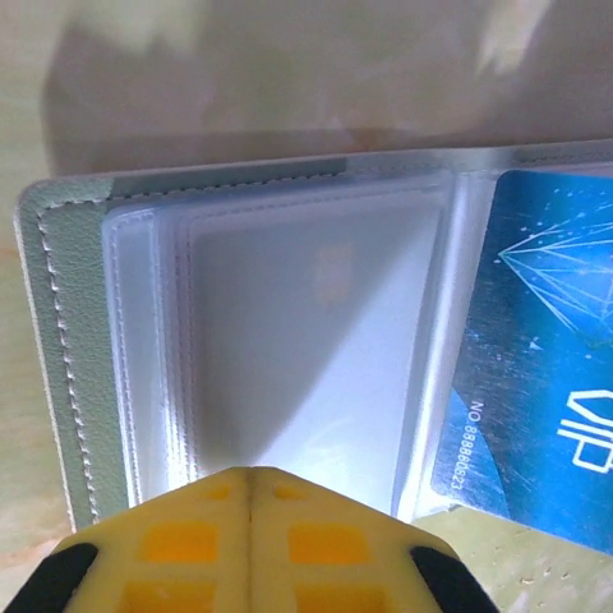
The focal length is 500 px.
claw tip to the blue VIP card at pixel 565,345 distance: 68 millimetres
